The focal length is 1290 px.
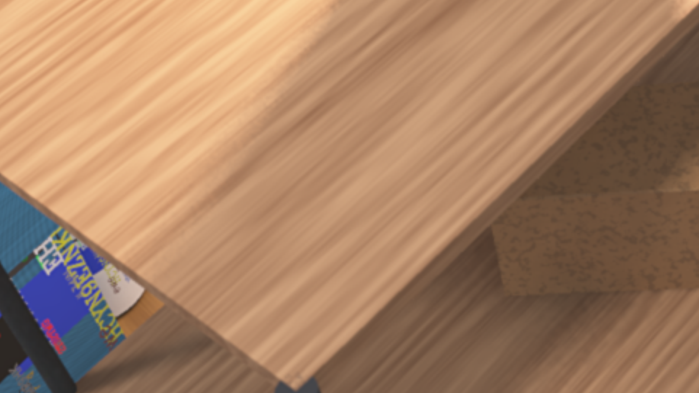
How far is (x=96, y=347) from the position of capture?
28.72 inches

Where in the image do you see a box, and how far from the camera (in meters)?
(634, 201), 0.470 meters

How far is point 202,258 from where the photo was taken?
0.321 m

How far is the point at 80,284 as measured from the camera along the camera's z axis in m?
0.701

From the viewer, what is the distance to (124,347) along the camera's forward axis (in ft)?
1.780

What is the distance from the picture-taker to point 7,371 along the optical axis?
68.5 cm

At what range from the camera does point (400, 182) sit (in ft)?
1.065

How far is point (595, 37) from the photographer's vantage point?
1.136ft
